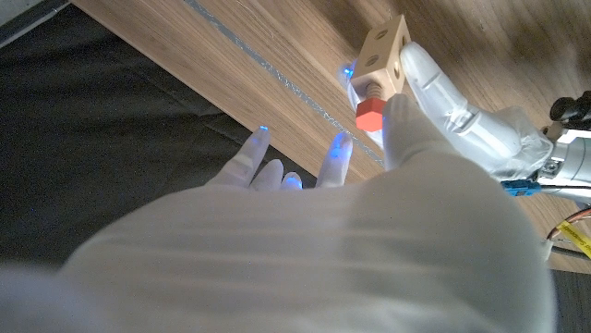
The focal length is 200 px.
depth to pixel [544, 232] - 493 millimeters
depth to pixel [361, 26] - 279 millimeters
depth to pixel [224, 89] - 502 millimeters
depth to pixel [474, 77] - 277 millimeters
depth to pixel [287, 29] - 321 millimeters
